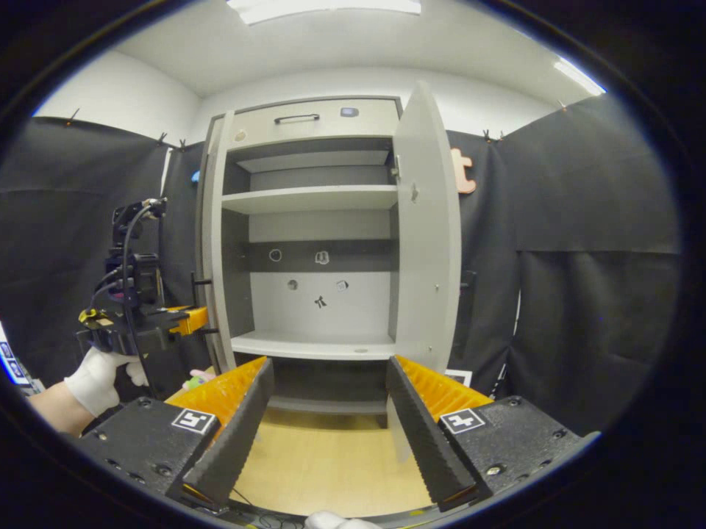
### Guess how far the shoe cabinet at (311,117) is from the lens.
~500 mm.

### Find out if the spot at (434,302) is farther than 100 mm from the camera
Return a boolean.
True

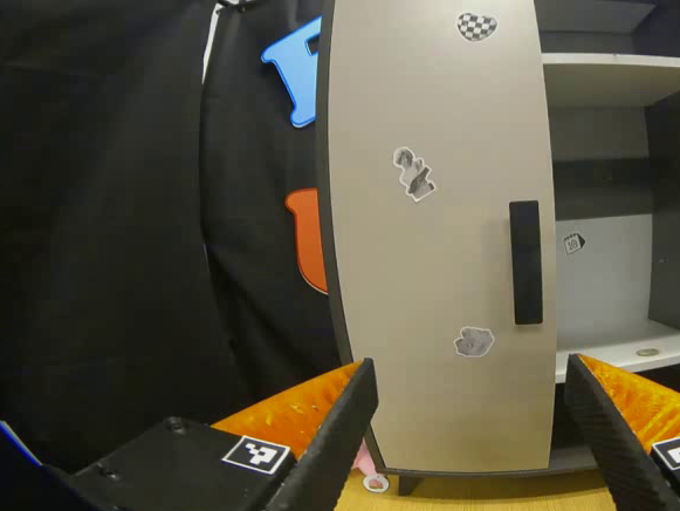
### Guess how far the shoe cabinet at (434,220) is from the lens.
~398 mm.

### Find out if the spot at (446,336) is farther than 720 mm from the camera
Return a boolean.
False

